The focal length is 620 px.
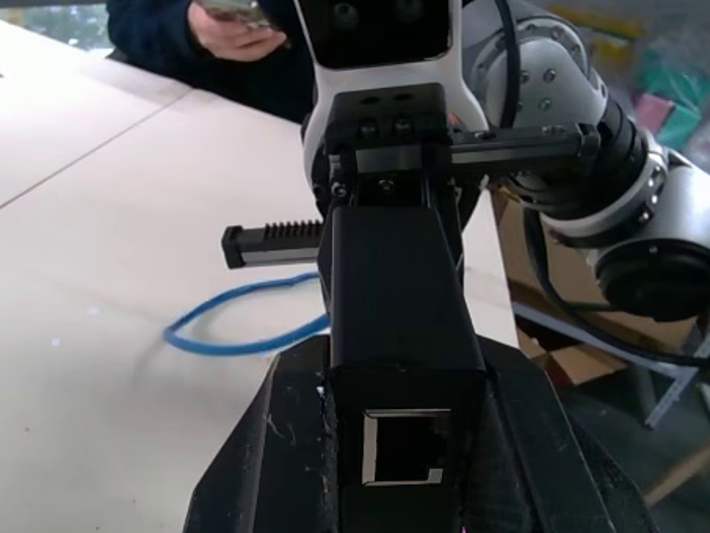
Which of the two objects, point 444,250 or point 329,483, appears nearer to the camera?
point 329,483

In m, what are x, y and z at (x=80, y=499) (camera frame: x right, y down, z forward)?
(-0.110, 0.094, 0.237)

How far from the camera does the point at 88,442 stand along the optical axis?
0.857 ft

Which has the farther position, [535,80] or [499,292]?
[499,292]

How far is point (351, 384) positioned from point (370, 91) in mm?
131

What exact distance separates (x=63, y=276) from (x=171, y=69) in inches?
19.75

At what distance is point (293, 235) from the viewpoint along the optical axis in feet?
0.706

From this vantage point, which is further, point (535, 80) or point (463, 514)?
point (535, 80)

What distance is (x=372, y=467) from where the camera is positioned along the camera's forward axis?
78 mm

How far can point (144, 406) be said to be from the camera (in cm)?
28.9

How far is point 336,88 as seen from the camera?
0.618 feet

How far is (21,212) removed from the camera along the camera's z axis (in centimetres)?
39.2

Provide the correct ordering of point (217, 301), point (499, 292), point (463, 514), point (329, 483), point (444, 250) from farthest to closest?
point (499, 292), point (217, 301), point (444, 250), point (463, 514), point (329, 483)

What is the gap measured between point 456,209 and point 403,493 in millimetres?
106

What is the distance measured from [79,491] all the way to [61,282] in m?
0.146

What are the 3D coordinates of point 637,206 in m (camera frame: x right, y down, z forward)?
(0.132, -0.028, 0.295)

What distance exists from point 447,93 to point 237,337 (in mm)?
212

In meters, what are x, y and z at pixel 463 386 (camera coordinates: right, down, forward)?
(0.013, 0.015, 0.074)

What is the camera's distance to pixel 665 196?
0.303 m

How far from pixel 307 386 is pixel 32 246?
349 mm

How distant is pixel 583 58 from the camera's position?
270mm

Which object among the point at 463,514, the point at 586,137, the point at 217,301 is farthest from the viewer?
the point at 217,301

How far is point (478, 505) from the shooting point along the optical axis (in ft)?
0.242
